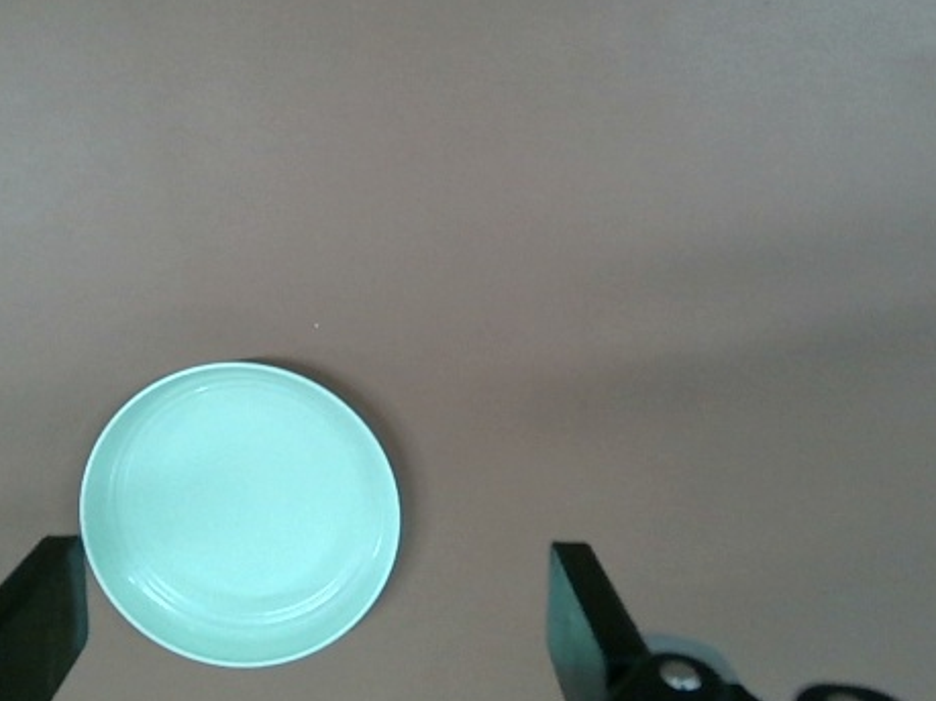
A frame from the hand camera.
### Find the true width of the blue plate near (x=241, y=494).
19.9 centimetres

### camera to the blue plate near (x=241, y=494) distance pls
50.8 centimetres

